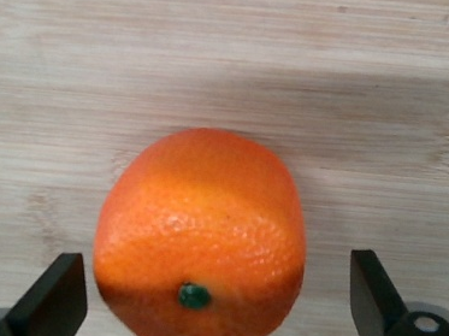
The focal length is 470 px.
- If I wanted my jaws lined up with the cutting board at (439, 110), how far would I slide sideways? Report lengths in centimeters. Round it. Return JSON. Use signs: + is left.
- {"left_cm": -8}
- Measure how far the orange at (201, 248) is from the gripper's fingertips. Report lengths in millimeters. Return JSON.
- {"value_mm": 46}
